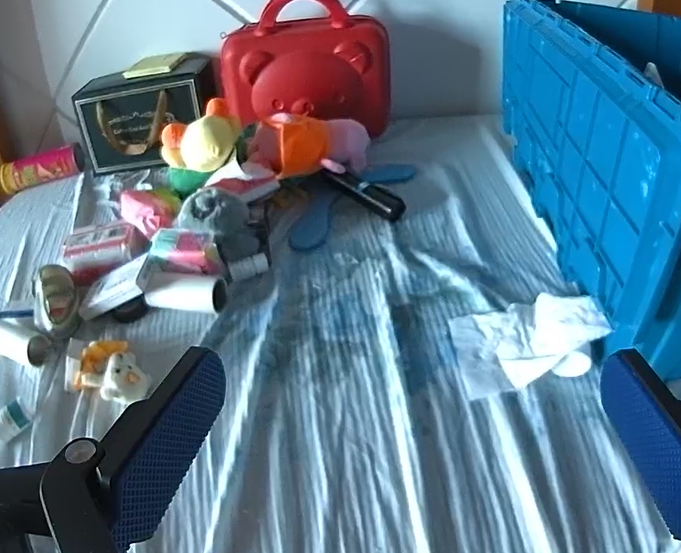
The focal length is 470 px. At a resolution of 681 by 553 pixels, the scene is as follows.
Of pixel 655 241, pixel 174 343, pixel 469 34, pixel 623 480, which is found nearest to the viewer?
pixel 655 241

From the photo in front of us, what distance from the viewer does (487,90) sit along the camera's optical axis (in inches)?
35.90

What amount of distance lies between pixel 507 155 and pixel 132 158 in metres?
0.713

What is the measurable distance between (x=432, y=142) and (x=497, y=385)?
0.533 meters

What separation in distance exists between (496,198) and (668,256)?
1.483ft

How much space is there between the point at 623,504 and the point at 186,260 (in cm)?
53.4

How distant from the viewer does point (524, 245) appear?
59.6 cm

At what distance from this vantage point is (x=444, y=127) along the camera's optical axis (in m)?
0.876

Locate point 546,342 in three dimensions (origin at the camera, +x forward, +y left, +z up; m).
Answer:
(0.448, -0.211, -0.074)

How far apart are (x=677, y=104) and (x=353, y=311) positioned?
1.320 ft

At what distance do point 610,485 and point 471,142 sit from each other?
66.4cm

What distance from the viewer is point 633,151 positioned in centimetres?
26.4

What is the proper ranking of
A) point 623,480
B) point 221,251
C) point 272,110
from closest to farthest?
point 623,480, point 221,251, point 272,110

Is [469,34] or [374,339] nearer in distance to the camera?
[374,339]

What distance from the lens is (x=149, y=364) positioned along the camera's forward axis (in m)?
0.503

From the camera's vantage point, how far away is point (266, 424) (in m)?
0.440

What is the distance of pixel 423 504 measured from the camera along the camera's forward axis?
36.3 centimetres

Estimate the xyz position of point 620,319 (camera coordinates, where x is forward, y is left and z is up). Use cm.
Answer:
(32.0, -21.9, -4.0)

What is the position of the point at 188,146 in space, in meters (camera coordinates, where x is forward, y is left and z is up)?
(0.598, 0.213, 0.170)

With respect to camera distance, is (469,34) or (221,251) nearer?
(221,251)

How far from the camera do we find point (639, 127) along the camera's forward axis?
251 mm

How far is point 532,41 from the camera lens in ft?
1.568
